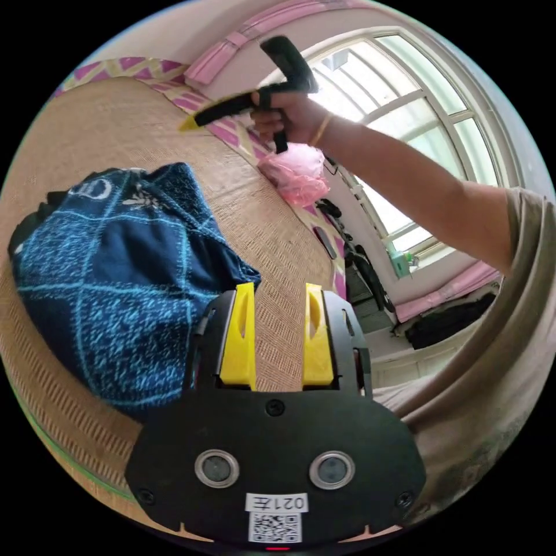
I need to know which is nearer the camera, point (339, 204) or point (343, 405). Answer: point (343, 405)
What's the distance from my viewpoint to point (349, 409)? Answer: 45 mm
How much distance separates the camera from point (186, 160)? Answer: 370 mm
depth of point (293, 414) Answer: 45 mm
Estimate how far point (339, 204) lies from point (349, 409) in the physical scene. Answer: 1577 mm
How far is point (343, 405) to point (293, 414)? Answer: 18 mm
